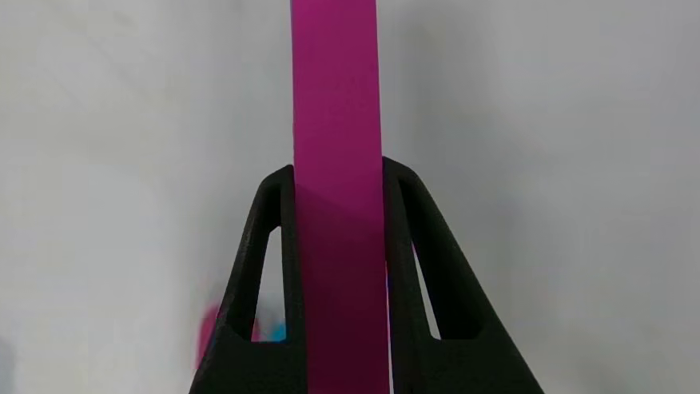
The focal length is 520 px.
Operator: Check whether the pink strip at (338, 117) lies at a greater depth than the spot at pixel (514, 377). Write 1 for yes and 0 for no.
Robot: 1
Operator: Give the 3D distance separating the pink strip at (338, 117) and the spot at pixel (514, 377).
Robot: ~6.8 centimeters
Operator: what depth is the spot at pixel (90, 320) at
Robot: ~16.1 centimeters
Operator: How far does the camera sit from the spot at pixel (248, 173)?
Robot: ~17.2 centimeters
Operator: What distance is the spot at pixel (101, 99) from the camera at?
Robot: ~17.0 centimeters
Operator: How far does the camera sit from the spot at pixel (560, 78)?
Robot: ~18.7 centimeters
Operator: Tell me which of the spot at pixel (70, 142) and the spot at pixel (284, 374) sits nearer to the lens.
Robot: the spot at pixel (284, 374)
